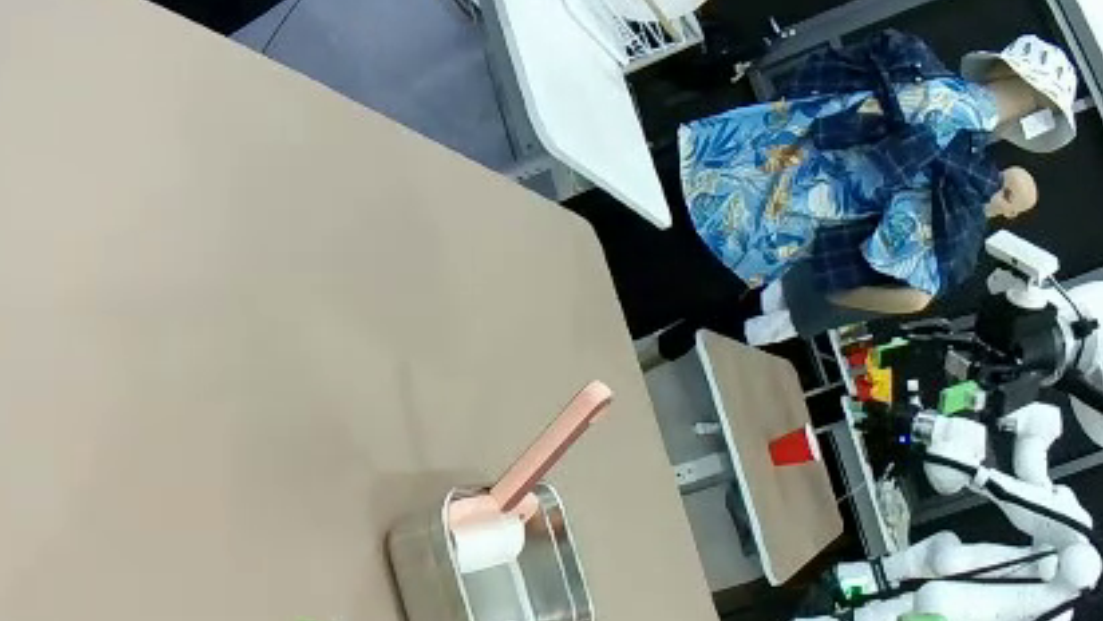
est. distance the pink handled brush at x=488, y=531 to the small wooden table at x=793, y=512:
184 cm.
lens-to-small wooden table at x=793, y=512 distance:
238 cm.
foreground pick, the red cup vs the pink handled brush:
The pink handled brush.
